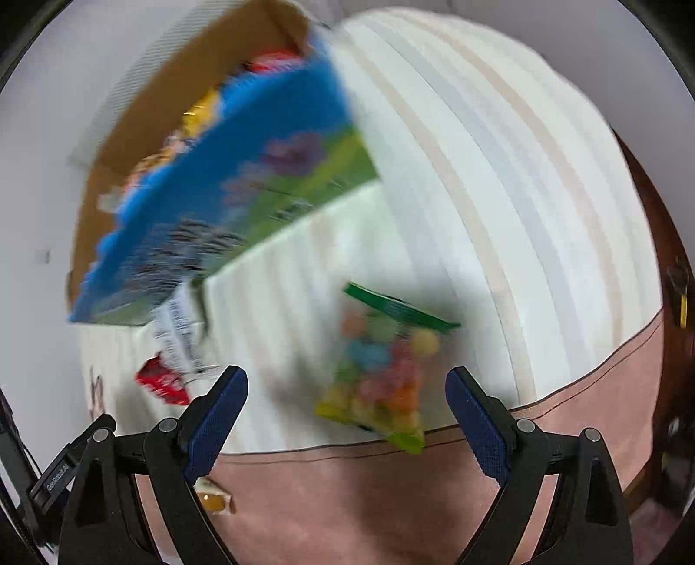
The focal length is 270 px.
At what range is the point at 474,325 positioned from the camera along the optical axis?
167mm

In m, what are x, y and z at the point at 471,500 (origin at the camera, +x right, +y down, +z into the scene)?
(0.103, 0.164, 0.157)

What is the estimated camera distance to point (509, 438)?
0.063 m

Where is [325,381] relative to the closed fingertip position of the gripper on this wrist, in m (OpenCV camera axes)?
(-0.019, 0.026, 0.075)

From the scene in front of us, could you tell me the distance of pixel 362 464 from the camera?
0.193 meters

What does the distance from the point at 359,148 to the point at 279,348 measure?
0.165m

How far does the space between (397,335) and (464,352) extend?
0.162ft

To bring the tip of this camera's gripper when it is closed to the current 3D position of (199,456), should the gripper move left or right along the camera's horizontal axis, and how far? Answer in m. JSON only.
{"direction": "left", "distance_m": 0.046}

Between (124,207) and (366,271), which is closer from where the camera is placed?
(124,207)

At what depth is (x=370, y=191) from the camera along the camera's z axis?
0.196m

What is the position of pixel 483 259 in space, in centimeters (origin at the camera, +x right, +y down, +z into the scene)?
(9.4, -2.9, 16.6)

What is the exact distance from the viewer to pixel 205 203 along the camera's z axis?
0.418 ft

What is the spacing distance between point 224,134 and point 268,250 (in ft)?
0.454

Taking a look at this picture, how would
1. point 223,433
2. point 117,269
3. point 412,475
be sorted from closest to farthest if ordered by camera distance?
point 223,433, point 117,269, point 412,475

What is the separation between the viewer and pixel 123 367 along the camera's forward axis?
29.5 centimetres

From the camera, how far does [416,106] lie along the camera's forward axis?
0.185m

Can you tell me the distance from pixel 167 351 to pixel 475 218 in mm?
330

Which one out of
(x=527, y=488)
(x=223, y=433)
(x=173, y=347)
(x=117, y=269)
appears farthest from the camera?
(x=173, y=347)

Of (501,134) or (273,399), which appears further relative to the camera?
(273,399)

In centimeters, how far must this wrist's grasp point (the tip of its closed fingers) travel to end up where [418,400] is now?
7.5

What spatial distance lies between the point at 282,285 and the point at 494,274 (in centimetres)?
16.5

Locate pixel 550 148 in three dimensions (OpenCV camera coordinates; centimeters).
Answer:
(16.3, -12.3, 14.2)

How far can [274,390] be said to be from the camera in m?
0.219

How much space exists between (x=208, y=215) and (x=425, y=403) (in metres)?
0.189

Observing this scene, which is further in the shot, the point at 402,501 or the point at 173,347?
the point at 173,347

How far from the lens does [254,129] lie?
0.307 feet

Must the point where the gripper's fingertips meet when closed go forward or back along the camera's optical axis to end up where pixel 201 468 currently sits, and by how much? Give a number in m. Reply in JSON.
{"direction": "back", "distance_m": 0.067}
